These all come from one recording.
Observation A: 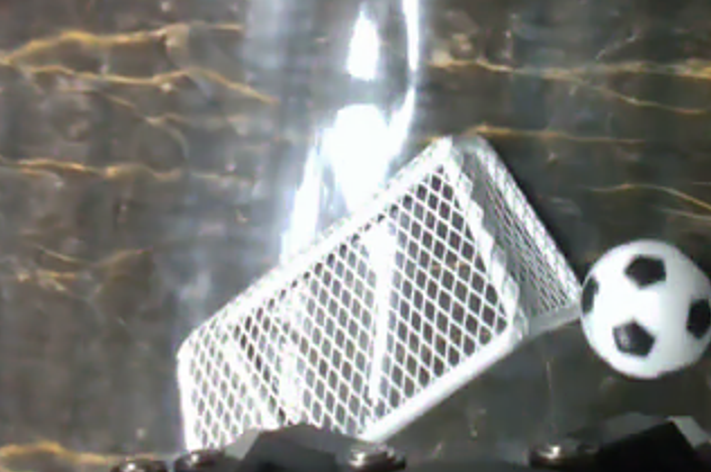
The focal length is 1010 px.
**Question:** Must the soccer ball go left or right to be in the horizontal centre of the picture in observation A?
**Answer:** Left

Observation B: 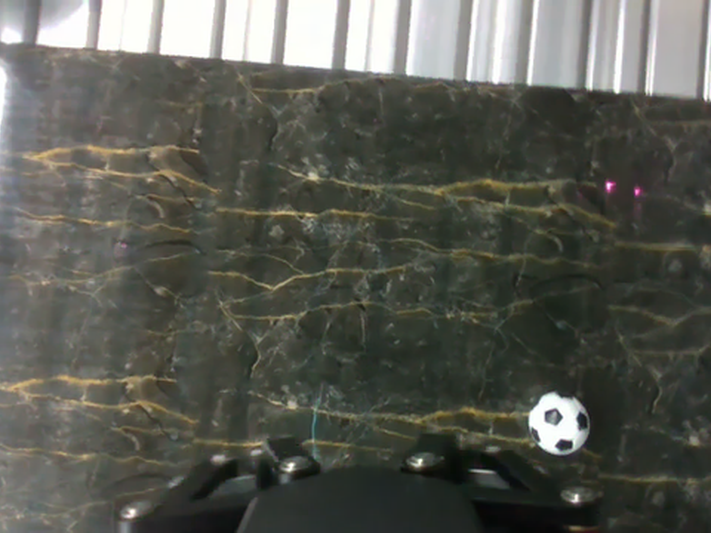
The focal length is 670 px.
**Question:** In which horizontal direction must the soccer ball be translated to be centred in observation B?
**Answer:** Left

